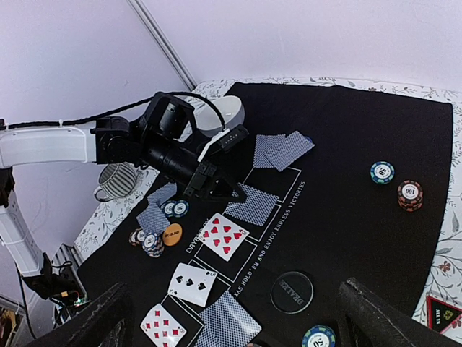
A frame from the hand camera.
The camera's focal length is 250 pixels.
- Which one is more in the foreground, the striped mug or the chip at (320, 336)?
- The chip.
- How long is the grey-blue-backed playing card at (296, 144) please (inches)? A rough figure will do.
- 3 in.
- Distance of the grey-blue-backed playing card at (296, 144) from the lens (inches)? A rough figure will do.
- 18 in.
